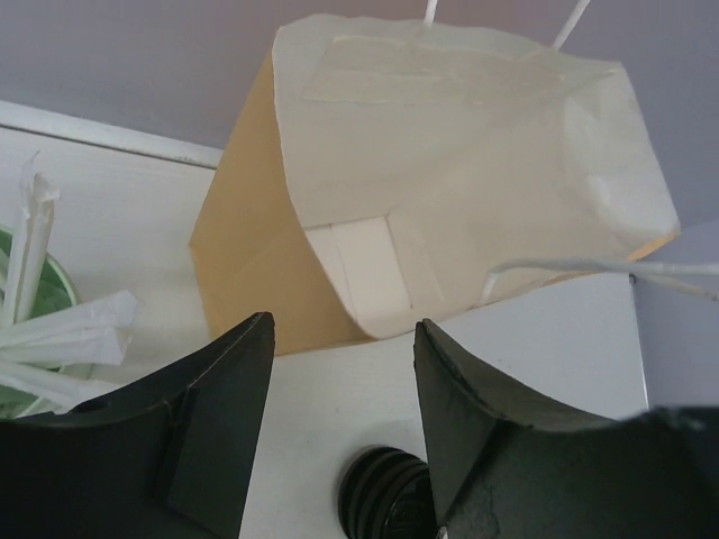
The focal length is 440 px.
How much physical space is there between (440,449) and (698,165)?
1.732 feet

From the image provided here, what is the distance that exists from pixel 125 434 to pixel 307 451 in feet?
1.203

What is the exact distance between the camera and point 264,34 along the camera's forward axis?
28.6 cm

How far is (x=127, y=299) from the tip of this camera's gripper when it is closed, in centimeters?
9.4

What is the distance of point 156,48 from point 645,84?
364 mm

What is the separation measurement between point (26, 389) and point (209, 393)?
15.7 cm

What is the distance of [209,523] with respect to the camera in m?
0.090

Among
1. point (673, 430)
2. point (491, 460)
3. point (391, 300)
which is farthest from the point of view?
point (391, 300)

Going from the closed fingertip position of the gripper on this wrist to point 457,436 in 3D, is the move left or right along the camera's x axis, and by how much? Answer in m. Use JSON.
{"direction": "right", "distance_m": 0.024}

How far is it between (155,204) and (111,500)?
1.198 ft

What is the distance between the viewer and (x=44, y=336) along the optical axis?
0.192 meters

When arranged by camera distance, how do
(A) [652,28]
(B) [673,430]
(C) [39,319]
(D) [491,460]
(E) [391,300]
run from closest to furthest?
(B) [673,430] → (D) [491,460] → (C) [39,319] → (A) [652,28] → (E) [391,300]

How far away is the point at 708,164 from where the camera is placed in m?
0.465

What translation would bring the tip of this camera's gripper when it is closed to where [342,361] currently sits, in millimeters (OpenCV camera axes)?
(-10, 67, 281)

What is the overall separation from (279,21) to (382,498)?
351mm

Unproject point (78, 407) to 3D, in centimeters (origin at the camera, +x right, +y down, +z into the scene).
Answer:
(-4.7, 2.3, 7.4)

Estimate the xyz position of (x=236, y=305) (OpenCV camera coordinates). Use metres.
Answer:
(-0.078, 0.020, 0.286)

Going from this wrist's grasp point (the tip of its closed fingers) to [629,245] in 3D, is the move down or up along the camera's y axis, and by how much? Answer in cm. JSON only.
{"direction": "up", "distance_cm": 3.4}

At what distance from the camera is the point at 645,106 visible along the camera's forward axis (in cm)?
36.9

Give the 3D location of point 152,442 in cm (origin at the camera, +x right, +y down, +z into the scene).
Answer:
(-3.0, 2.5, 6.5)

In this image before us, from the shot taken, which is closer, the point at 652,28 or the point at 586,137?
the point at 586,137

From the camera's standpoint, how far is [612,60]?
317 millimetres

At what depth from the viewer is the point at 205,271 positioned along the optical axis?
351mm

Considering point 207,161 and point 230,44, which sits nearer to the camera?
point 230,44

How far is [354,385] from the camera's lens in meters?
0.431

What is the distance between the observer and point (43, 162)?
35.0 centimetres
